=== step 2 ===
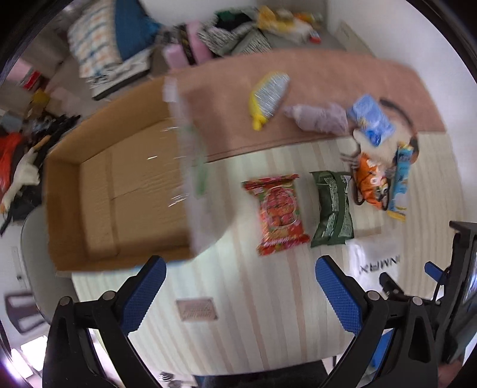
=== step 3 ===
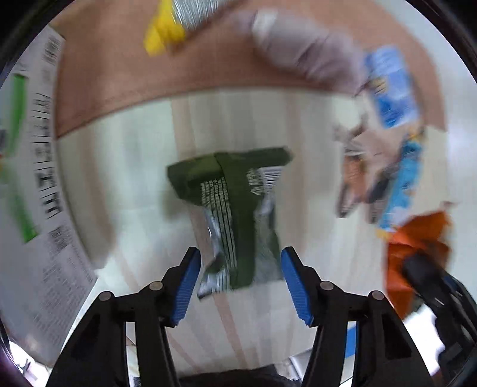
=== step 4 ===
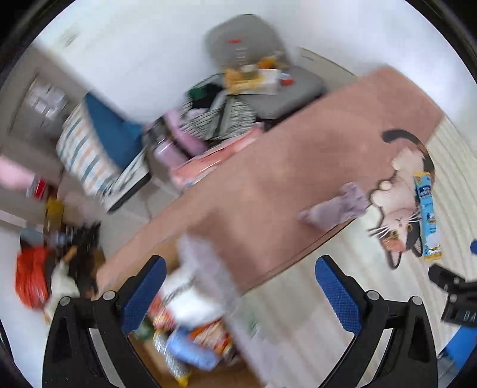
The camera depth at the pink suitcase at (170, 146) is 80 centimetres.
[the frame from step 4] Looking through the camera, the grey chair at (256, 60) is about 76 centimetres away.
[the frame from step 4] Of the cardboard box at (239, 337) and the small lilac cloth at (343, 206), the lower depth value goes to the cardboard box.
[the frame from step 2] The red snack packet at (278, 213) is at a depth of 25 centimetres.
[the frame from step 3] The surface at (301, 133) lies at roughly 13 centimetres from the camera.
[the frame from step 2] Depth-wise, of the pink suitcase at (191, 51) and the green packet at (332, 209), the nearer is the green packet.
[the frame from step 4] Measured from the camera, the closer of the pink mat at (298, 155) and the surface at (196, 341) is the surface at (196, 341).
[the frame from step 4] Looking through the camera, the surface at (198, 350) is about 23 centimetres away.
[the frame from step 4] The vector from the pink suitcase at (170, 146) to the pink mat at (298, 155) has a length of 67 centimetres.
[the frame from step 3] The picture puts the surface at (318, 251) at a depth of 17 centimetres.
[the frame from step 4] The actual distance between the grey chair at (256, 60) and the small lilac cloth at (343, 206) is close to 93 centimetres.
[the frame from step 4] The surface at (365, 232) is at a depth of 25 centimetres.
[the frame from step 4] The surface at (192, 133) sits 80 centimetres from the camera.
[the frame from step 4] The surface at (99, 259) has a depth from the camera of 133 centimetres.
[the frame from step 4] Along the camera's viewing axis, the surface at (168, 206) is 39 centimetres out.
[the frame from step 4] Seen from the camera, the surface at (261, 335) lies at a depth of 24 centimetres.
